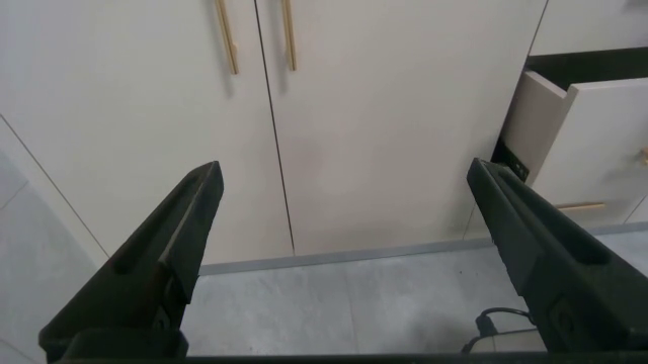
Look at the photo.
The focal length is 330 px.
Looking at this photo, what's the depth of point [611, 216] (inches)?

30.5 in

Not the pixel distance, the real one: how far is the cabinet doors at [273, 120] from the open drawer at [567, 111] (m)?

0.428 m

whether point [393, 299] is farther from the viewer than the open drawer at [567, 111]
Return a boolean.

true

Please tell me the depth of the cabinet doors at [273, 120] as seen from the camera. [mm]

535 mm

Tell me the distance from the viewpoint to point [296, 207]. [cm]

66.3 cm

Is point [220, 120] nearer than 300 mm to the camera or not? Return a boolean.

false

